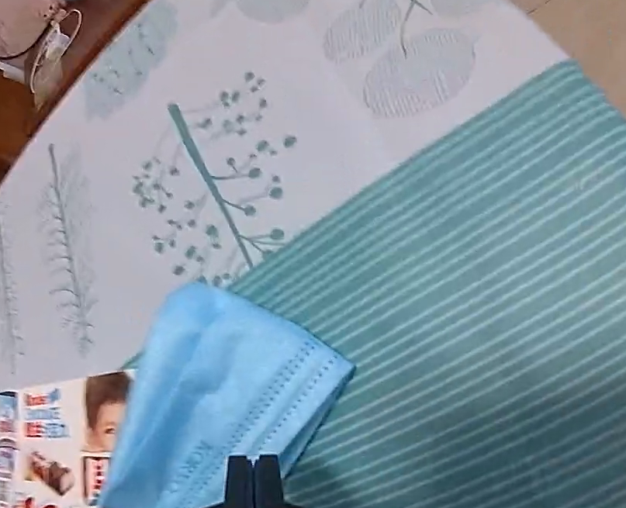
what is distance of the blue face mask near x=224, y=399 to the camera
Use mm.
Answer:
~141 mm
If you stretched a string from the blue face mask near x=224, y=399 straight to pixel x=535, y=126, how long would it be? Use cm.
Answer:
~13.1 cm
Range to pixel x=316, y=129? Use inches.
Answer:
~6.9 in
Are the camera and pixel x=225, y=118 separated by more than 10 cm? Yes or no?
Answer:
Yes
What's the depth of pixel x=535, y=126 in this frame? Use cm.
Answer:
~13.5 cm
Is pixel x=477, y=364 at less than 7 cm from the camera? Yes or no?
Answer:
No
